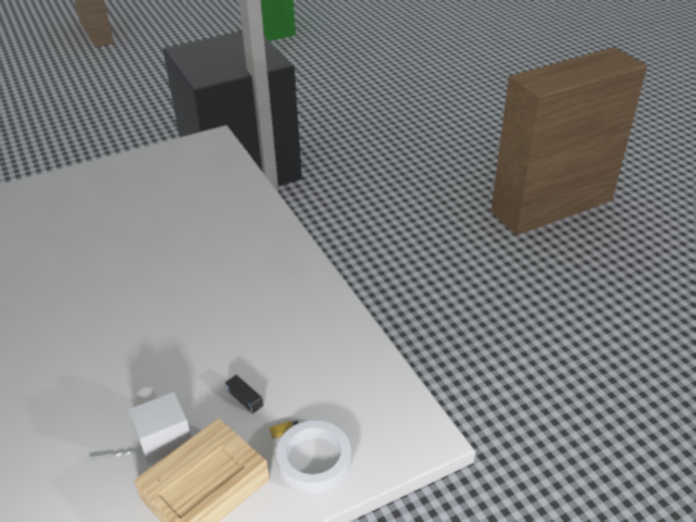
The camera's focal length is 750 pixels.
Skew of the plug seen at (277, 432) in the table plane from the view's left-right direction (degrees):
20°
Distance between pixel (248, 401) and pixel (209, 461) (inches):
5 inches
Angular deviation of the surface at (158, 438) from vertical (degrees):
1°
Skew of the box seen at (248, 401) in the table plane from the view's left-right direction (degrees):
46°
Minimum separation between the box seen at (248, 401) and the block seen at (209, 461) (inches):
2 inches
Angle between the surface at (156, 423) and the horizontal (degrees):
0°
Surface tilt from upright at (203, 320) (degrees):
90°
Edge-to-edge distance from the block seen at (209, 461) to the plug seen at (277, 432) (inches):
2 inches
